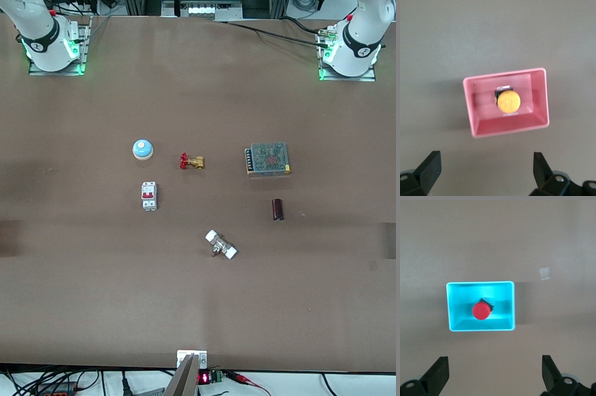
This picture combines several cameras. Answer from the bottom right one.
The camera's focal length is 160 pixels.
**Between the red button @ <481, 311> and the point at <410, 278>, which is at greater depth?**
the point at <410, 278>

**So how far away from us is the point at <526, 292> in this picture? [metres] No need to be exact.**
0.40 metres

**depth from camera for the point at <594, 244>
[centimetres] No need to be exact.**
38 centimetres

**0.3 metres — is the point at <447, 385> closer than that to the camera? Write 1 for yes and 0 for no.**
0

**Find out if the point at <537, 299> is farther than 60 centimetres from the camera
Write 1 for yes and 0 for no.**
0

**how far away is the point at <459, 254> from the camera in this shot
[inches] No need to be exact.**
16 inches

